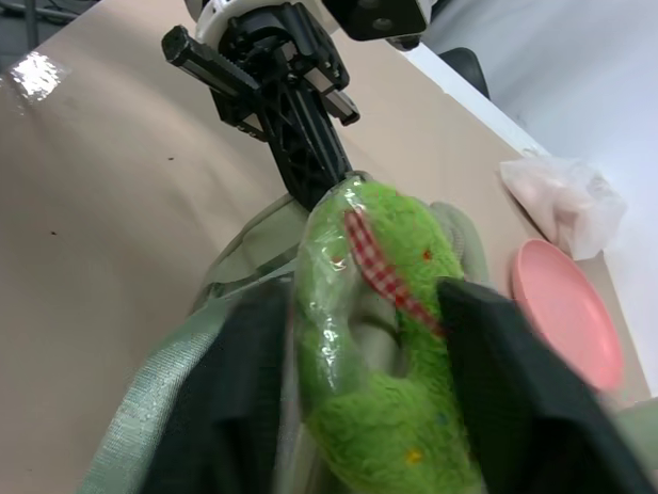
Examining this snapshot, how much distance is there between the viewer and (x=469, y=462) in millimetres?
83

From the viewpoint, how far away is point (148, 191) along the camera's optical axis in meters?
0.27

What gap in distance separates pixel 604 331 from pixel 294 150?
53.4 centimetres

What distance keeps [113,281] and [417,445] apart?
0.663 ft

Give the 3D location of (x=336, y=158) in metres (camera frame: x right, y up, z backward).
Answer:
(0.003, 0.035, -0.165)

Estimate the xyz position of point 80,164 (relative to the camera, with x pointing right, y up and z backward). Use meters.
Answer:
(-0.150, 0.050, -0.251)

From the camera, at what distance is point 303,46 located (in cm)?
16.6

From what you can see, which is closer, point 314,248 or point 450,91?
point 314,248

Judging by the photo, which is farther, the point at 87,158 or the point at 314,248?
the point at 87,158

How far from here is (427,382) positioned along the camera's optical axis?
8.9 centimetres

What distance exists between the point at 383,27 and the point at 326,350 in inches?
6.18

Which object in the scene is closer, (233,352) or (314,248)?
(233,352)

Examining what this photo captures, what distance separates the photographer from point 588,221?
0.59 m

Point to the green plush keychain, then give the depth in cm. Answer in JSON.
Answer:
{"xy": [382, 397], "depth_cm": 8.2}

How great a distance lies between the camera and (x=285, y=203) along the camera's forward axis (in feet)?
0.57

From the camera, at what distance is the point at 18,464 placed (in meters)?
0.17

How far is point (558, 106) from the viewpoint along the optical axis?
3.135 ft

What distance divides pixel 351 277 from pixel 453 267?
28mm
